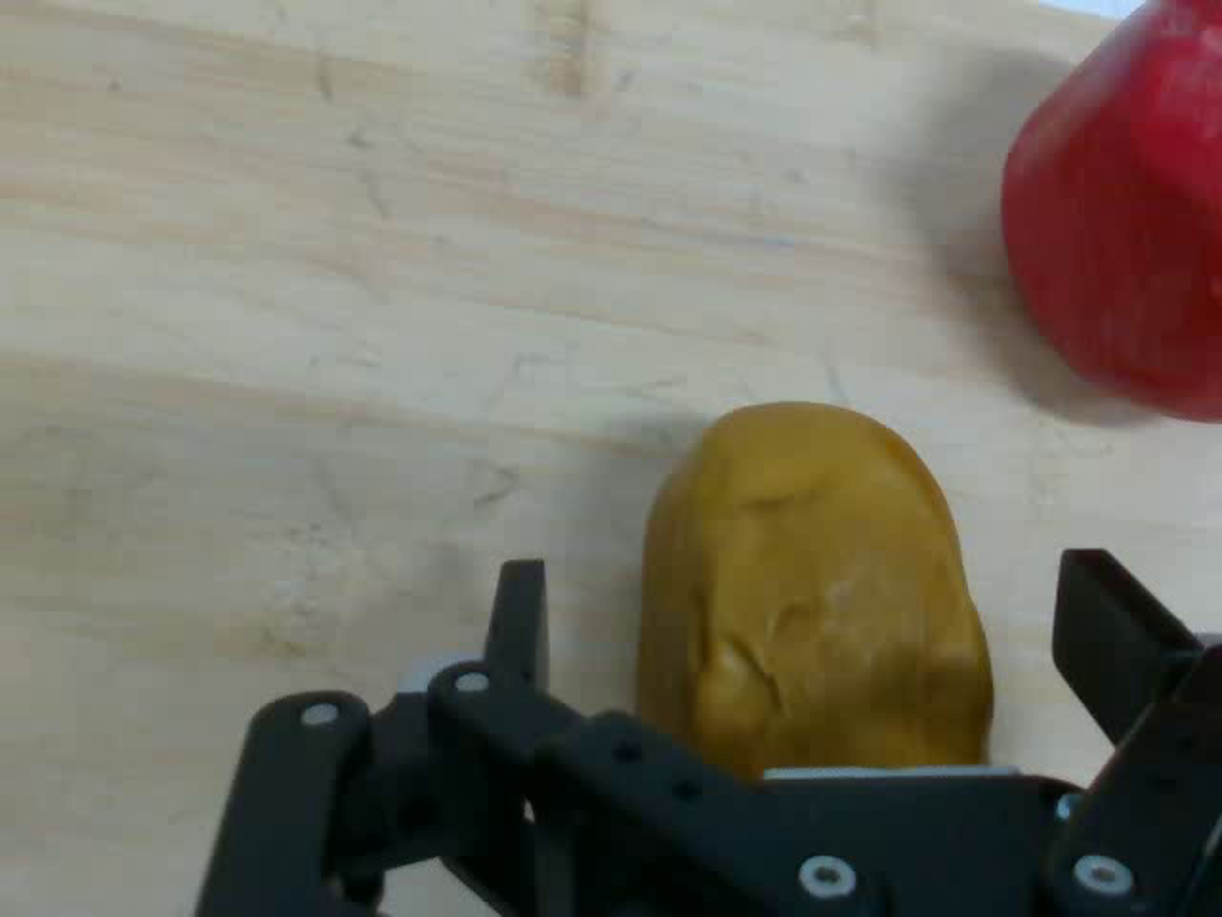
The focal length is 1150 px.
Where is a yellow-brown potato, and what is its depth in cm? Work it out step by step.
Position in the image: (820, 585)
Edge pixels: (642, 599), (964, 577)
Size in pixels = √((964 − 642)² + (599 − 577)²) = 323 px
Physical size ≈ 5.1 cm
Distance = focal length × physical size / size in pixels = 1150 × 5.1 / 323 = 18.2 cm
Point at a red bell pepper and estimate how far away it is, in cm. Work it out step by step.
Position in the image: (1129, 230)
Edge pixels: (1111, 37), (1111, 388)
Size in pixels = 388 − 37 = 351 px
Physical size ≈ 6.5 cm
Distance = focal length × physical size / size in pixels = 1150 × 6.5 / 351 = 21.3 cm
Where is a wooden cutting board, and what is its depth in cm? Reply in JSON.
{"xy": [285, 287], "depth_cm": 22.1}
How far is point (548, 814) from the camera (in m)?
0.119
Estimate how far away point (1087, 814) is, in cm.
10.3
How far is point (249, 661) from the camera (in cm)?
20.2
